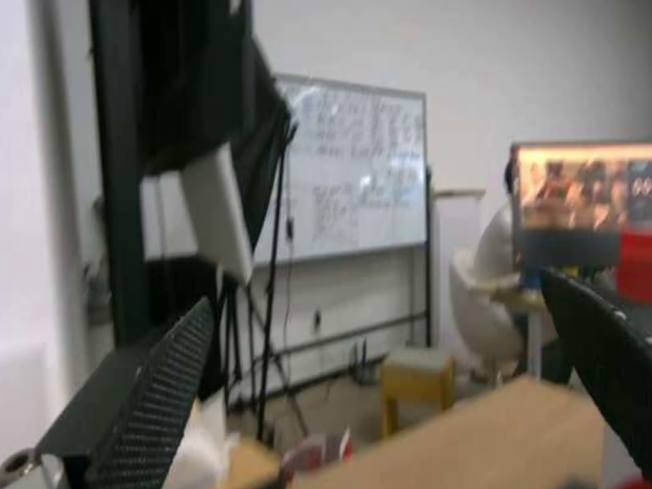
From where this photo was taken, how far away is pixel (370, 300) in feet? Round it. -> About 10 feet.
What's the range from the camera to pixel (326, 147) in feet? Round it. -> About 8 feet.
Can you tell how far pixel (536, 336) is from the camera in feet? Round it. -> About 5 feet.
